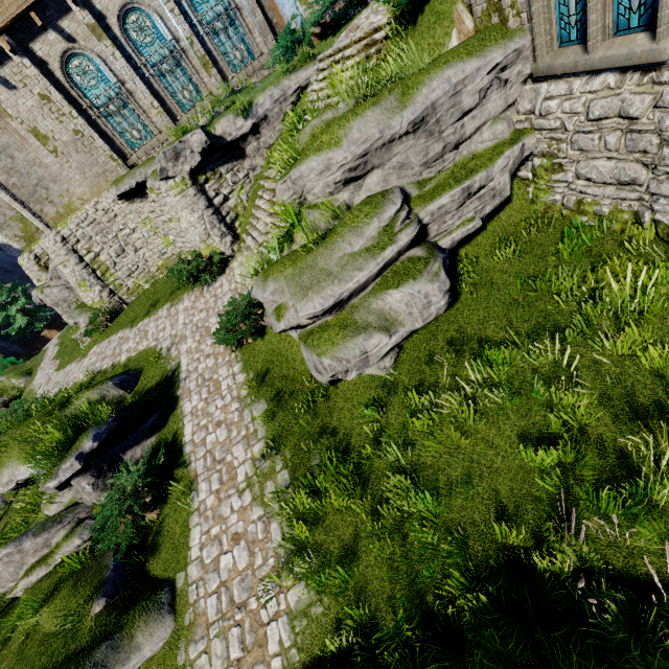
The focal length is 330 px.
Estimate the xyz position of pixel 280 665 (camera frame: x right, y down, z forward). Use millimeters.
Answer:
(-746, 4586, 4637)

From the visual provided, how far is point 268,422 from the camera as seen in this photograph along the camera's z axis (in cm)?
745

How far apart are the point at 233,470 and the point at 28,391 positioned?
20971 mm

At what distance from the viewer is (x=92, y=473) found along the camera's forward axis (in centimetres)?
791

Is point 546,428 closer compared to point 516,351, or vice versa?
point 546,428

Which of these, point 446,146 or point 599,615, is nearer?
point 599,615

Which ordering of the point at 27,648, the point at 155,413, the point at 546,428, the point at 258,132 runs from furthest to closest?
the point at 258,132 → the point at 155,413 → the point at 27,648 → the point at 546,428

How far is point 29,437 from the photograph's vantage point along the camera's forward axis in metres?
9.73

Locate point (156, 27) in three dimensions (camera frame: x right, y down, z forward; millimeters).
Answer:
(-7555, -13005, 14180)

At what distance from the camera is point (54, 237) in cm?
1608

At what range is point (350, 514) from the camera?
18.1ft

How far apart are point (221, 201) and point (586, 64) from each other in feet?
39.2

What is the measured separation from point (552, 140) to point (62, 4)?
1846 centimetres

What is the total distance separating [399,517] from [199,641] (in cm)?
377

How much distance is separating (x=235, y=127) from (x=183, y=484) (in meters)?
12.5

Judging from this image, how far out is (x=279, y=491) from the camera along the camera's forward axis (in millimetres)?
6273

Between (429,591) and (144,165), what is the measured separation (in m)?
17.5

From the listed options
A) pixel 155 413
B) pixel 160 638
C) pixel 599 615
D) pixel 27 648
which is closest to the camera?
pixel 599 615

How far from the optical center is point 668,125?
4.98m

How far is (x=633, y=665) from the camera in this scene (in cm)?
321

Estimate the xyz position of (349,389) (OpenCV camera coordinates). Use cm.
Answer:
(34, 121, 739)

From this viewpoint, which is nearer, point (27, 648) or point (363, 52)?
point (27, 648)

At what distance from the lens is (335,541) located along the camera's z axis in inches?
210
